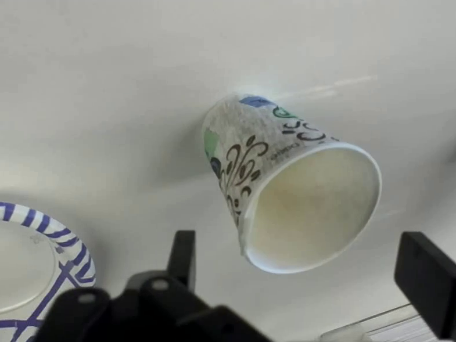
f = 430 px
Q1. need width of the cup
A1. I'd estimate 8.2 centimetres.

Q2. The cup — real length?
A2. It's 11.6 centimetres long.

Q3. Say the depth of the cup.
A3. Roughly 22.7 centimetres.

